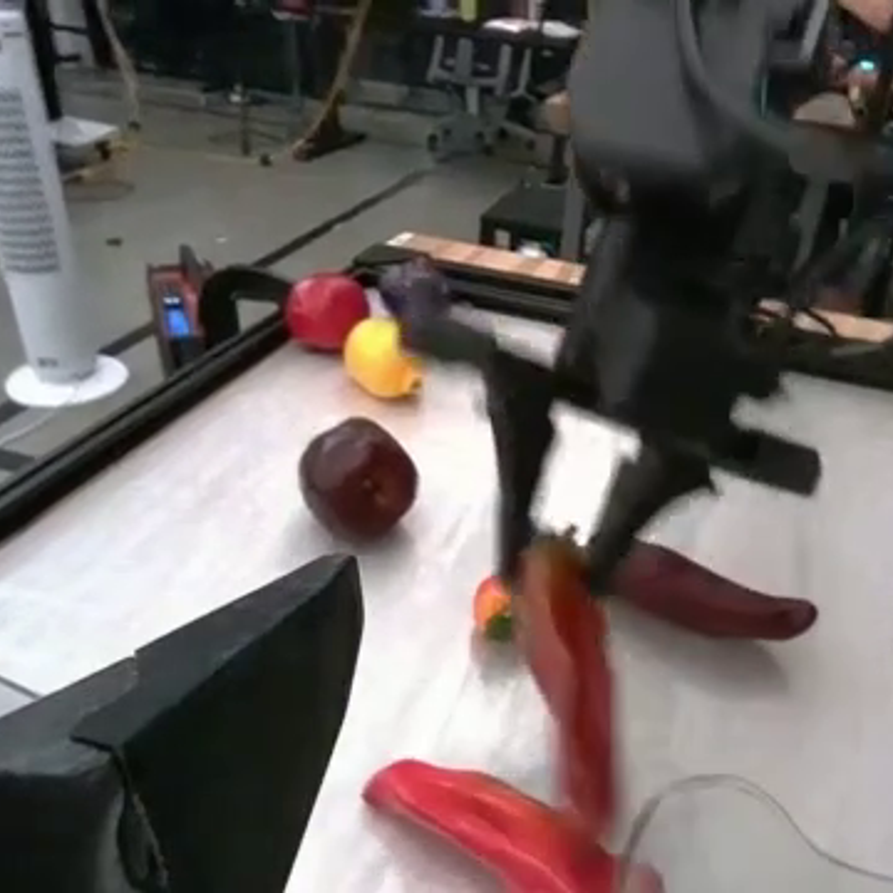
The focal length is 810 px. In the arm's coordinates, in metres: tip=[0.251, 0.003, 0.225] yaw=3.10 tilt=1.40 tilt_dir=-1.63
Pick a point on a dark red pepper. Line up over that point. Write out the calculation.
Dark red pepper: at (720, 596)
Going straight down, the gripper lands: below the image
Offset right in the image ≈ 0.099 m
Offset up in the image ≈ 0.243 m
Image right, in the arm's axes = (cos(yaw), sin(yaw)) = (cos(3.10), sin(3.10)) = (-0.999, 0.042)
Image up, in the arm's axes = (-sin(yaw), cos(yaw)) = (-0.042, -0.999)
Move = offset right * image right + offset up * image up = 0.099 * (-0.999, 0.042) + 0.243 * (-0.042, -0.999) = (-0.109, -0.239) m
New position = tip + move = (0.251, 0.003) + (-0.109, -0.239) = (0.142, -0.236) m
Length of the move = sqrt((-0.109)^2 + (-0.239)^2) = 0.263 m
Lined up before moving (within 0.02 m)? 0.263 >= 0.02, so no
